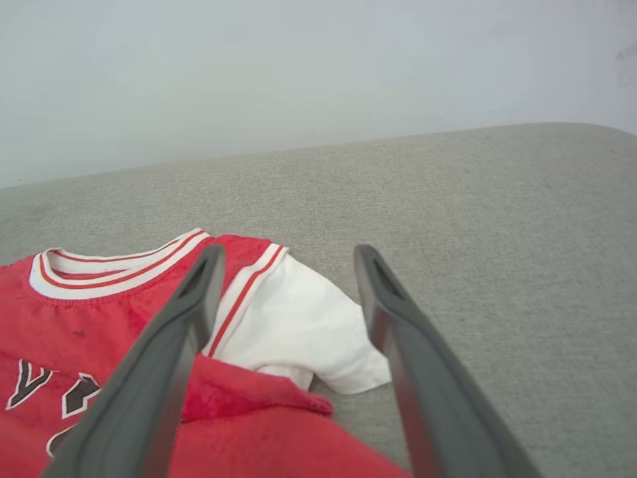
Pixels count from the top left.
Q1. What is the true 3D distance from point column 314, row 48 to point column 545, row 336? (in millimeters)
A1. 453

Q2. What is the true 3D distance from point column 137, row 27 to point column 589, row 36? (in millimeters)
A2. 648

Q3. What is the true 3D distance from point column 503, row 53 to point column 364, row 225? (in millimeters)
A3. 403

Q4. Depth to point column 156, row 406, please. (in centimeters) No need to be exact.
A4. 6

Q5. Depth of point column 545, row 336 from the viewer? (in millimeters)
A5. 198

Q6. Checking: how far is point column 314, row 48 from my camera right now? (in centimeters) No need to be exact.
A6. 47

